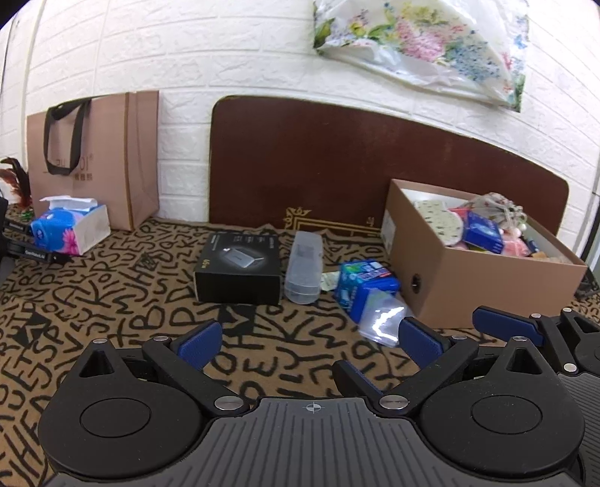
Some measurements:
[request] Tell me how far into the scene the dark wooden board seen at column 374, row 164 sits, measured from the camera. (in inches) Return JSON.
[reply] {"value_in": 19.3}
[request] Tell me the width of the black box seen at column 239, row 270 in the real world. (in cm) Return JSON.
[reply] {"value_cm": 9.9}
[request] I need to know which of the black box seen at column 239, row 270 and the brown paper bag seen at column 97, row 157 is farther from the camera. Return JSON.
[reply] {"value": "brown paper bag"}
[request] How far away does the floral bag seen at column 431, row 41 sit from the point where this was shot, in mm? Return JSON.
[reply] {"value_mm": 363}
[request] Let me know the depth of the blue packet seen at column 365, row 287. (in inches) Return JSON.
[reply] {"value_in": 11.8}
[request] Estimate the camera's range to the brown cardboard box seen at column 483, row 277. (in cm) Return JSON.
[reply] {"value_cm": 28.3}
